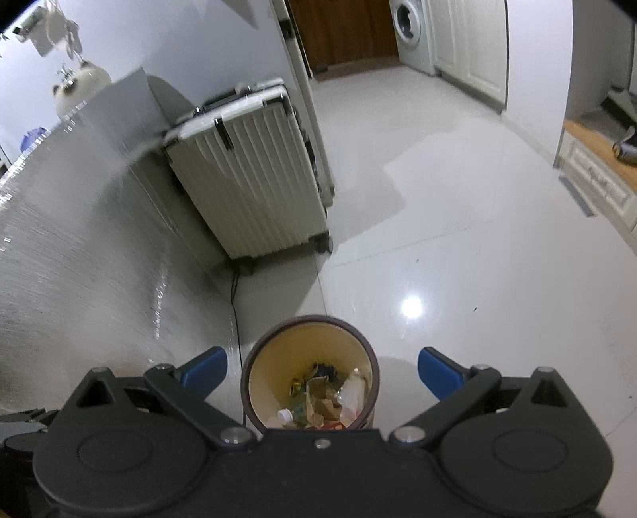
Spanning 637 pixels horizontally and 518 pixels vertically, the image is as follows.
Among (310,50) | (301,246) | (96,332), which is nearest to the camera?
(96,332)

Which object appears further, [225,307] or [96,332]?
[225,307]

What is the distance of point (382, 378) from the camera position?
0.70 meters

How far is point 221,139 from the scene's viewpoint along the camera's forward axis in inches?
24.49

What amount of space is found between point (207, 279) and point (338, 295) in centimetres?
38.0

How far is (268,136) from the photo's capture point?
0.64 metres

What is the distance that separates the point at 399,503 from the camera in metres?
0.04

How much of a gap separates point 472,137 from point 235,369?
142.7 cm

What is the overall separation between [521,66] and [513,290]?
3.604 feet

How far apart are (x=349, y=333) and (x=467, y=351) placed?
1.226 feet

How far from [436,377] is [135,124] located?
75.4 centimetres

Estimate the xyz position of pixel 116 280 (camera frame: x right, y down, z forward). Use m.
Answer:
(-0.345, 0.006, 0.402)

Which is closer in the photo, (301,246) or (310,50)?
(301,246)

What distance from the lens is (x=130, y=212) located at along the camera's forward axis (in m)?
0.48

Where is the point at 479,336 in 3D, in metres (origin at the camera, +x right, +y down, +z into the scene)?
(0.406, 0.158, 0.695)

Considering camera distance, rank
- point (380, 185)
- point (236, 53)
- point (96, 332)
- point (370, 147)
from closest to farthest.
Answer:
point (96, 332) < point (236, 53) < point (380, 185) < point (370, 147)

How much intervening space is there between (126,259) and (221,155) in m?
0.36

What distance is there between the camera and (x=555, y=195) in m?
0.90

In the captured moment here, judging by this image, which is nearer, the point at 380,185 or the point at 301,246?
the point at 301,246

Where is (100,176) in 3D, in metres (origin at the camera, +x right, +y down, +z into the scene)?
(-0.402, -0.179, 0.394)

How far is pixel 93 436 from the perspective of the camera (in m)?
0.04

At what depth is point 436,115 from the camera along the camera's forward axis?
1412 mm

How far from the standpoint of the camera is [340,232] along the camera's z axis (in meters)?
1.03
